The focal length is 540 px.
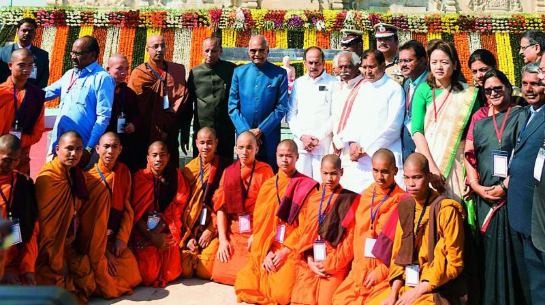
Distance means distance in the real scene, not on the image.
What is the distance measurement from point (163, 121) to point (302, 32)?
393 inches

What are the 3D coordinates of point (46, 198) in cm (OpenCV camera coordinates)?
(-178, 36, 430)

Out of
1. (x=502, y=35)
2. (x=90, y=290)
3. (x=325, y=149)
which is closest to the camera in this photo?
(x=90, y=290)

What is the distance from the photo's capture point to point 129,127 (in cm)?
548

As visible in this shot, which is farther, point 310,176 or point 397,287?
point 310,176

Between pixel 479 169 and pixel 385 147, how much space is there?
3.40 ft

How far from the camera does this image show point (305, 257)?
4.61 m

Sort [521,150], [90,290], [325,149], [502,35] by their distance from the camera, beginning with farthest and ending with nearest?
[502,35] → [325,149] → [90,290] → [521,150]

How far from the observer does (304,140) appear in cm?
552

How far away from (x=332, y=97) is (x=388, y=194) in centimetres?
165

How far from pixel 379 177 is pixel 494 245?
971mm

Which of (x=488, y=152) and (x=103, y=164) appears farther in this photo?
(x=103, y=164)

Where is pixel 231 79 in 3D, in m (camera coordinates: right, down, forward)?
(-0.44, -0.79, 5.91)

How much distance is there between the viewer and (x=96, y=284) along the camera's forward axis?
463cm

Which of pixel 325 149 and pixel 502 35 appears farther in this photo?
pixel 502 35

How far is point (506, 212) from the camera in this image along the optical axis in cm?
391

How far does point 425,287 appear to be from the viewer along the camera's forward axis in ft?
12.7

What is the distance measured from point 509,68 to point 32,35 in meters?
12.7

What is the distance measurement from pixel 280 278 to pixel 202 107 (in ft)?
7.34

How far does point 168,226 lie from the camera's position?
5.18 meters

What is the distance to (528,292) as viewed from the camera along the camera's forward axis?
381cm

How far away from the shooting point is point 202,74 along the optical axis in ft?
19.7

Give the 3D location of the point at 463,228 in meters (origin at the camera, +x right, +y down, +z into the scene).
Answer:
(1.35, 0.54, 3.85)
